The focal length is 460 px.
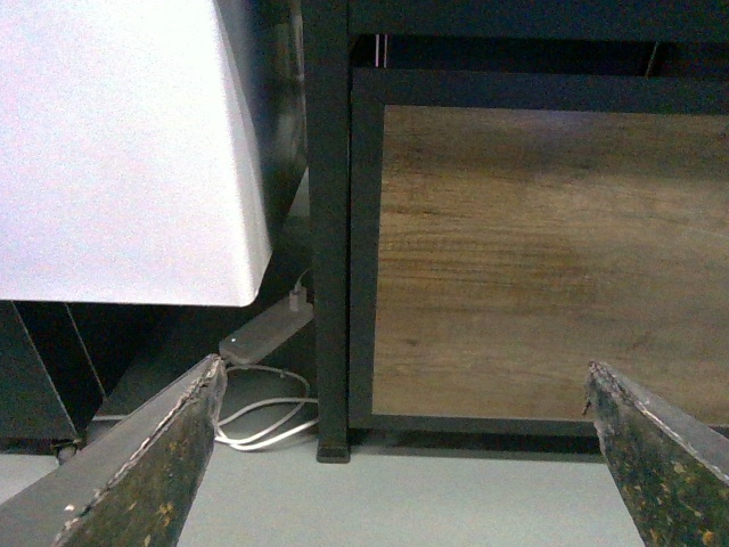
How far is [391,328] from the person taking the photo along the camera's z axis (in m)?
0.51

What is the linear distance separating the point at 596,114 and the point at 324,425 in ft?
1.66

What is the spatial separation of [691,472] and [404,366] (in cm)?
48.2

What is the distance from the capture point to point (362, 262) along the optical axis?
456mm

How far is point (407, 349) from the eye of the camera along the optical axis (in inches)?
20.83

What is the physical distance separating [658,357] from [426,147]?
0.37 metres

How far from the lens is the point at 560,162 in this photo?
0.39 meters

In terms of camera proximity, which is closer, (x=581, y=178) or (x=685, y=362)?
(x=581, y=178)

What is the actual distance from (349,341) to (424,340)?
8.8cm

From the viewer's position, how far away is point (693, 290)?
0.46 meters

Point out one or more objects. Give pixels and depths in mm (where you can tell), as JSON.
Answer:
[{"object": "power strip", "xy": [264, 333]}, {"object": "cabinet", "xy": [490, 262], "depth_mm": 452}, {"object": "corner post", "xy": [328, 228]}]

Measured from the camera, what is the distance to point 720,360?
514mm

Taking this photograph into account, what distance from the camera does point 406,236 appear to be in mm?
438

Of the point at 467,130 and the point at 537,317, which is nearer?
the point at 467,130

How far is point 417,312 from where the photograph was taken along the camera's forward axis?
49.6 cm

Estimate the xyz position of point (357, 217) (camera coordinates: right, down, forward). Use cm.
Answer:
(-0.6, -5.7, 42.5)

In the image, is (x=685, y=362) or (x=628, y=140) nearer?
(x=628, y=140)

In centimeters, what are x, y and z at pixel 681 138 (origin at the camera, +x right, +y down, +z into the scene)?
(26.7, -11.7, 37.7)
